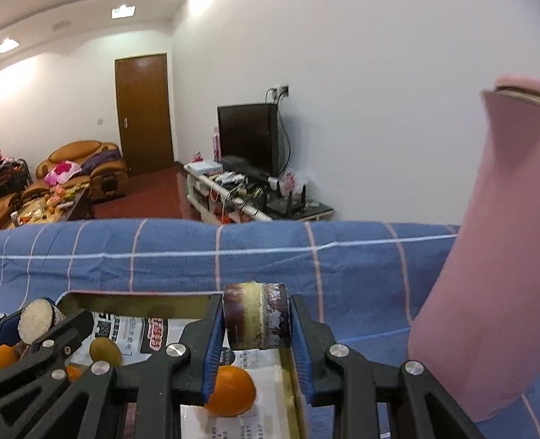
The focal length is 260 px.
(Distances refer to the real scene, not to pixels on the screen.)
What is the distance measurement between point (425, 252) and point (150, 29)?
15.879 feet

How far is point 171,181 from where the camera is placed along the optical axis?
11.425 ft

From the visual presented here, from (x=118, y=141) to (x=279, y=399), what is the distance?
4.394m

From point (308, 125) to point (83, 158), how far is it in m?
3.315

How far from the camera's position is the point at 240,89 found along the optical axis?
1.875 m

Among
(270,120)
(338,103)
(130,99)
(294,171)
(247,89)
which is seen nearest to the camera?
(338,103)

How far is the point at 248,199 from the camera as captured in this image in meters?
1.400

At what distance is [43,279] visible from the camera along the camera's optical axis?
8.31 inches

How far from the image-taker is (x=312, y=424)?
125 millimetres

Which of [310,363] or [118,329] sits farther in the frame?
[118,329]

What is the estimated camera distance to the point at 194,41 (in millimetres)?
2499

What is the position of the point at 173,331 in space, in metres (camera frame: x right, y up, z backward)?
(-0.082, -0.095, -0.190)

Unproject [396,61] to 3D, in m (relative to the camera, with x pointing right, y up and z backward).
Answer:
(0.522, 0.648, -0.795)

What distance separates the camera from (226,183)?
166.8 cm

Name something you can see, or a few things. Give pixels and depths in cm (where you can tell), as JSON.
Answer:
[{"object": "tall pink container", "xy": [508, 283]}, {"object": "tin box", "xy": [136, 299], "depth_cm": 18.1}, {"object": "greenish fruit", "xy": [105, 351], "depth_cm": 14.4}]

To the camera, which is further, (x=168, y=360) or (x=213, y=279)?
(x=213, y=279)

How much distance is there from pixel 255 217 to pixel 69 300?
1.107 m

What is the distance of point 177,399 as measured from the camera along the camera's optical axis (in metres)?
0.058
